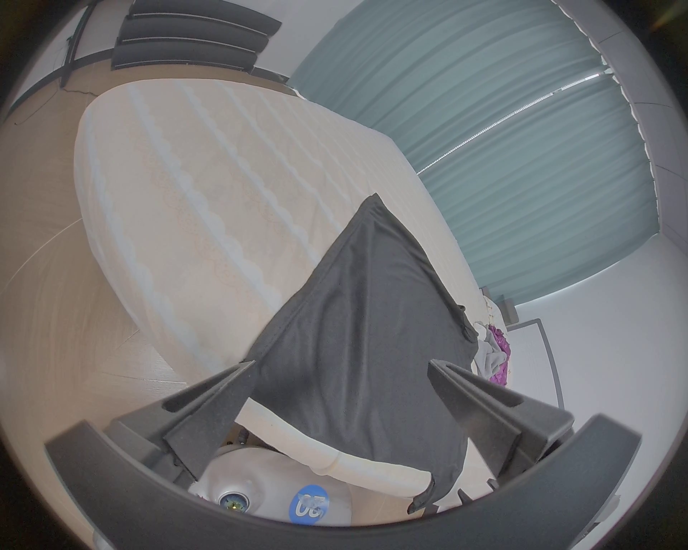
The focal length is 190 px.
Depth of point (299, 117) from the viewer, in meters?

0.335 meters.

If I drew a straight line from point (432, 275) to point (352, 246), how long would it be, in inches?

11.8 inches.

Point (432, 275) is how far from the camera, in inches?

18.2 inches.

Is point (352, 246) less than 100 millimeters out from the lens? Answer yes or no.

No.

